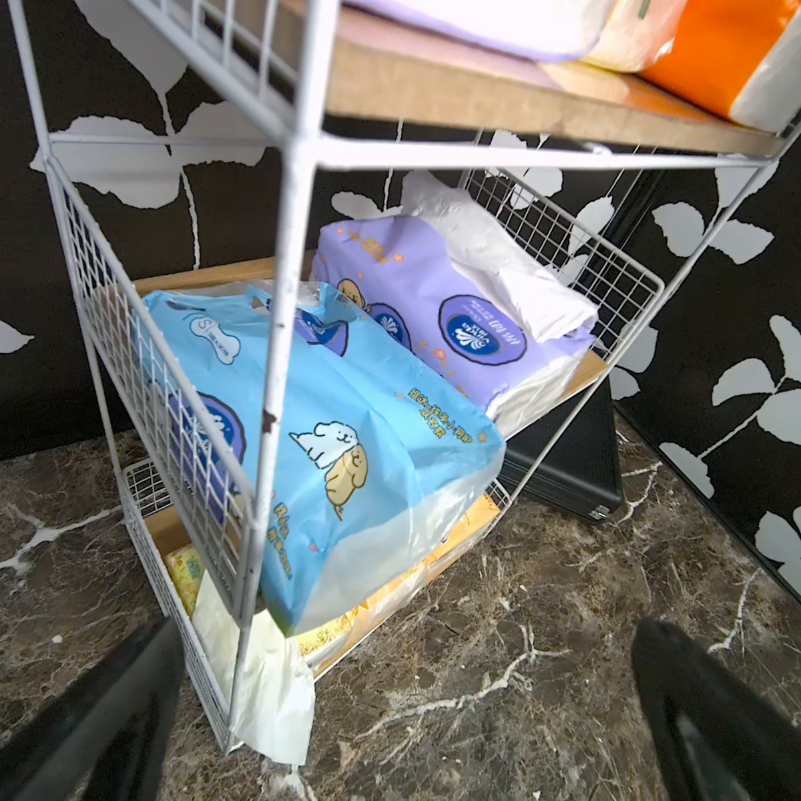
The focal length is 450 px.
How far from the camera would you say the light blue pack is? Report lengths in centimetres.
16
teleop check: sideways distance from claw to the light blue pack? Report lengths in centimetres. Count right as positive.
-1
